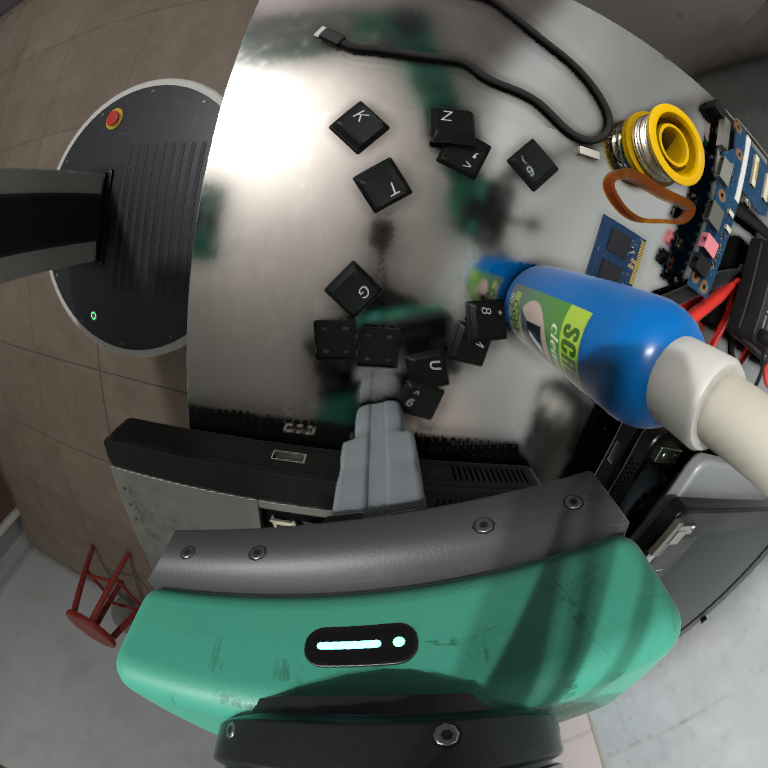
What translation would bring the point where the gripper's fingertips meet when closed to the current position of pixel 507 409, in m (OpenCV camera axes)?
(0.062, -0.005, 0.001)

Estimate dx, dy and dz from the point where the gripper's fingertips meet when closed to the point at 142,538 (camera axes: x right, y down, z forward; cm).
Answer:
(-15.2, 8.0, 0.5)

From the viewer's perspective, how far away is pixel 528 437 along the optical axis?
0.565 feet

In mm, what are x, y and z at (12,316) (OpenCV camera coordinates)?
(-1460, -265, 792)

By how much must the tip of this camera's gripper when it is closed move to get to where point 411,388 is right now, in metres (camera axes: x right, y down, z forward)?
(0.013, -0.015, -0.010)

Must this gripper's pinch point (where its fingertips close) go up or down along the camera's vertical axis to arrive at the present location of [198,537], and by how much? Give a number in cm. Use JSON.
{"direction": "down", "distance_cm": 2.2}

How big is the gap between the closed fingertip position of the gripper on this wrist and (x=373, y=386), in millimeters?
17

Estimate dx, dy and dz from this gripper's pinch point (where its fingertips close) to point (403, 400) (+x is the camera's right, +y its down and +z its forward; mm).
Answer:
(10, -10, -6)

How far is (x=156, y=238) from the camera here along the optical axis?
1.662 ft

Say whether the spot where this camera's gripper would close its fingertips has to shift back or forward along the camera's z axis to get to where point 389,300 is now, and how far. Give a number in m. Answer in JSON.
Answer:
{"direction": "back", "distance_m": 0.020}

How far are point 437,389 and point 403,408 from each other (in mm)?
18

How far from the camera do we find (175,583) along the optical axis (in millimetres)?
62

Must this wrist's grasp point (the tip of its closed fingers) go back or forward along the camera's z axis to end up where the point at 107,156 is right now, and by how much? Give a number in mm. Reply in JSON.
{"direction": "forward", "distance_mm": 264}

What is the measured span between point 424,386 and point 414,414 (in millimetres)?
16

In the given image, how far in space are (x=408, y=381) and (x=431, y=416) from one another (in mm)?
21

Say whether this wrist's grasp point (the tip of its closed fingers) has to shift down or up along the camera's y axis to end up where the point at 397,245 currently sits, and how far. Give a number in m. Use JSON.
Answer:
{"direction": "up", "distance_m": 0.074}

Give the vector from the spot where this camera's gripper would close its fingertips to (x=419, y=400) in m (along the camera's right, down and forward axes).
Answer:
(0.017, -0.010, -0.007)

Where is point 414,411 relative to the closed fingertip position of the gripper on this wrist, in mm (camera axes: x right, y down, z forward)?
(15, -5, -3)

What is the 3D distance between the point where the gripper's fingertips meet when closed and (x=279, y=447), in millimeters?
52

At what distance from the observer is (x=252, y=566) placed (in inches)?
2.60
